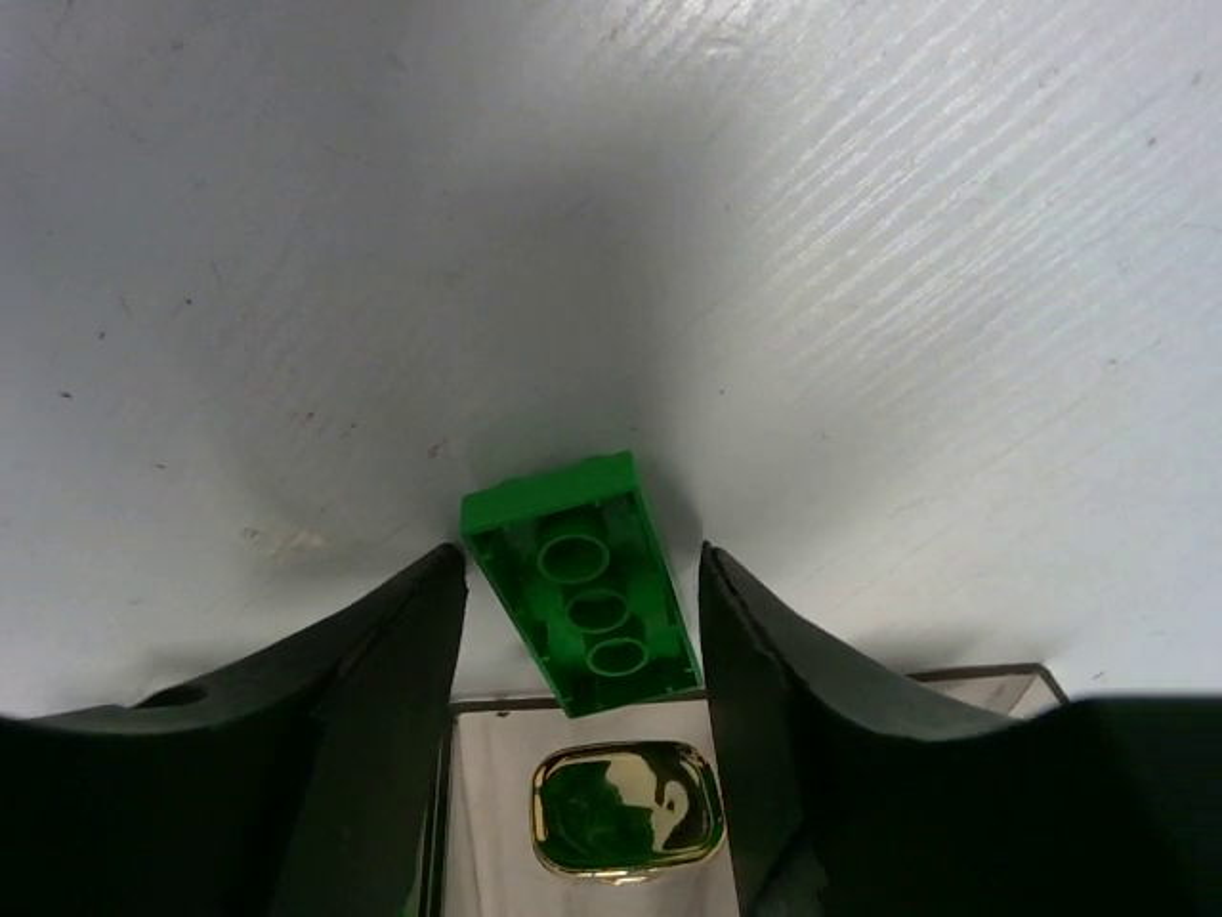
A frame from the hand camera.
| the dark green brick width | 0.03 m |
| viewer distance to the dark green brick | 0.14 m |
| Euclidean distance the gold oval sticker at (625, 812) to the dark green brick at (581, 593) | 0.05 m |
